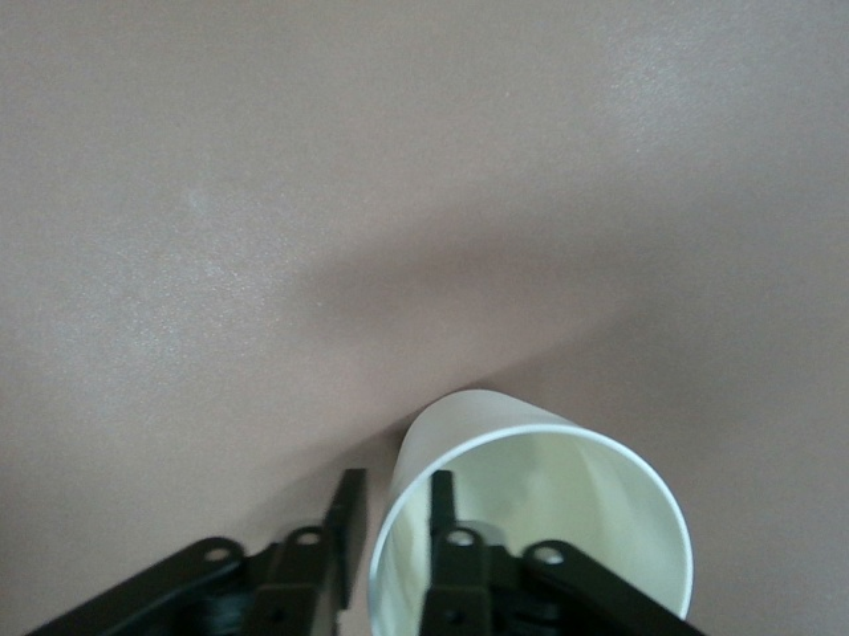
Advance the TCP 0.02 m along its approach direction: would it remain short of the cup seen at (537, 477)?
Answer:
Yep
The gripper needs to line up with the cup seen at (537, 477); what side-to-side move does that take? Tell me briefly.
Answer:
Best guess: 0.052 m to the right.
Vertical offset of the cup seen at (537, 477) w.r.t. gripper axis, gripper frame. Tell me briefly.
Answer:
Should be 0.001 m up.
